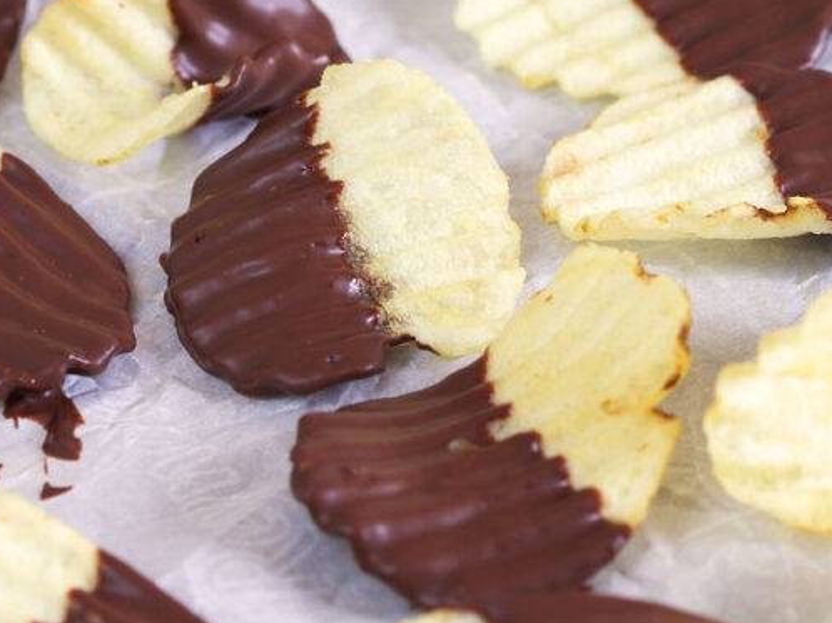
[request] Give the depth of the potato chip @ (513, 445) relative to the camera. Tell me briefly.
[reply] The potato chip @ (513, 445) sits about 39.5 centimeters away.
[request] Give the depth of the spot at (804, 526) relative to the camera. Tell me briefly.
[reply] The spot at (804, 526) sits about 38.5 centimeters away.
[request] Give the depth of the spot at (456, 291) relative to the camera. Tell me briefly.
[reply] The spot at (456, 291) sits about 41.7 centimeters away.
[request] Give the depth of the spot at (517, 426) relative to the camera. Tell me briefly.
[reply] The spot at (517, 426) sits about 39.7 centimeters away.
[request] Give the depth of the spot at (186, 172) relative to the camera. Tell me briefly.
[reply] The spot at (186, 172) sits about 45.1 centimeters away.
